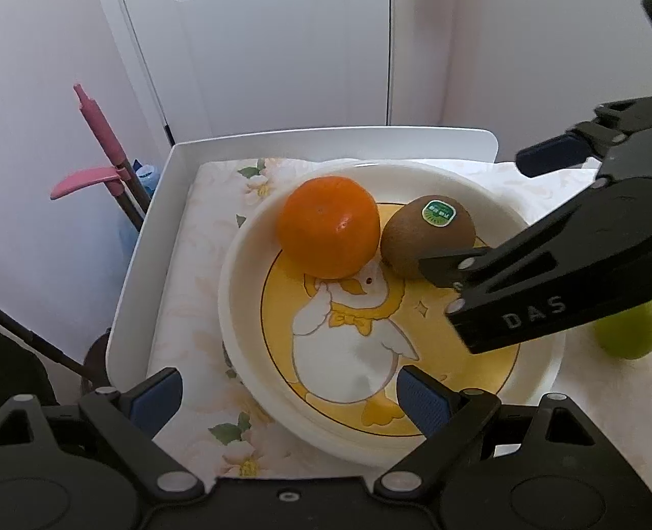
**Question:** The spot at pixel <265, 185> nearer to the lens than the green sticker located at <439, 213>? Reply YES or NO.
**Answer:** NO.

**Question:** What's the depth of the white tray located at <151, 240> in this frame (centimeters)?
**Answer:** Roughly 23.0 cm.

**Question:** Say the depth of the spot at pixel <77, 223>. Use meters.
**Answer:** Roughly 0.769 m.

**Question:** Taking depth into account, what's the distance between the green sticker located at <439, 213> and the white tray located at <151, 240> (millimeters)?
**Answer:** Roughly 181 mm.

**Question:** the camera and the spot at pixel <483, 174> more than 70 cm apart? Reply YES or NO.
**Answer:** NO.

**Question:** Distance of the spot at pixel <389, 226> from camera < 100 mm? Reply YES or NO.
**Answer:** NO.

